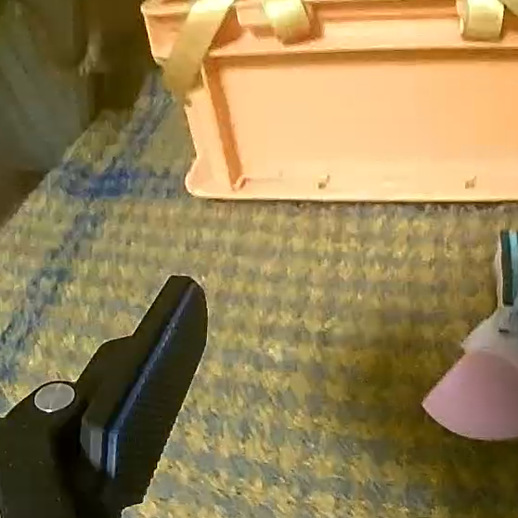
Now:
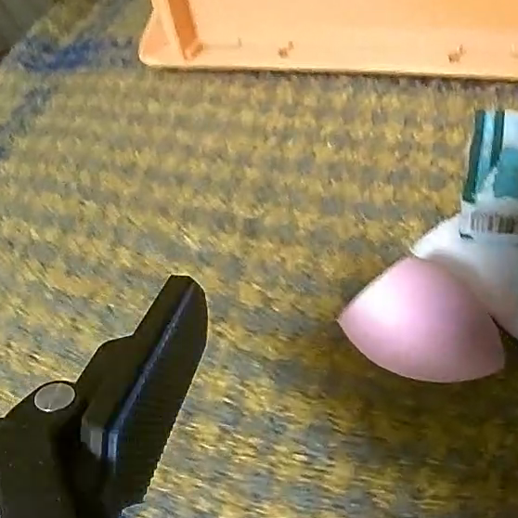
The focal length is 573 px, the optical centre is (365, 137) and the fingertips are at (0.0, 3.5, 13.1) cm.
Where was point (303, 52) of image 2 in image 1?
[339, 184]
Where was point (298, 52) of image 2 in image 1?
[335, 184]
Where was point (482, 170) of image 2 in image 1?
[515, 281]
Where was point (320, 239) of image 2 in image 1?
[386, 343]
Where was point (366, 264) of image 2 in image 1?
[426, 360]
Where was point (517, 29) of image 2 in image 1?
out of view
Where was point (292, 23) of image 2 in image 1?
[330, 159]
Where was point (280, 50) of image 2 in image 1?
[319, 183]
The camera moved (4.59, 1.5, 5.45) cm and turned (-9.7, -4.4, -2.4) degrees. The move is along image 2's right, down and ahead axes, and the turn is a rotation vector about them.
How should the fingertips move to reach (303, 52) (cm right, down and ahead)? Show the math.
Match in image 1: (339, 184)
Lens distortion: small
Corrected for the turn = (339, 184) rotated by (9.7, 4.4, 2.4) degrees = (383, 87)
Shift in x = 383 - 303 = 80 px
Pixels from centre = 383 - 365 = 18 px
Depth = (focal length · move right - pixels from centre · move ahead) / shift = (573 · 4.59 - 18 · 5.45) / 80 = (2630.07 - 98.1) / 80 = 2531.97 / 80 = 31.6 cm
Right of the camera = (x - centre x) · depth / focal length = (303 - 365) · 31.6 / 573 = -3.4 cm
Down from the camera = (y - centre y) · depth / focal length = (52 - 137) · 31.6 / 573 = -4.7 cm
From the fingertips = (right, down, depth) - fingertips = (-3.4, -4.7, 31.6) - (0.0, 3.5, 13.1) = (-3.4, -8.2, 18.5) cm
Between the fingers? no
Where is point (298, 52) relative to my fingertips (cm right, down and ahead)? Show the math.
Match in image 1: (335, 184)
Lens distortion: small
Corrected for the turn = (335, 184) rotated by (9.7, 4.4, 2.4) degrees = (379, 86)
Shift in x = 379 - 298 = 81 px
Pixels from centre = 379 - 365 = 14 px
Depth = (focal length · move right - pixels from centre · move ahead) / shift = (573 · 4.59 - 14 · 5.45) / 81 = (2630.07 - 76.3) / 81 = 2553.77 / 81 = 31.5 cm
Right of the camera = (x - centre x) · depth / focal length = (298 - 365) · 31.5 / 573 = -3.7 cm
Down from the camera = (y - centre y) · depth / focal length = (52 - 137) · 31.5 / 573 = -4.7 cm
From the fingertips = (right, down, depth) - fingertips = (-3.7, -4.7, 31.5) - (0.0, 3.5, 13.1) = (-3.7, -8.2, 18.4) cm
Between the fingers? no
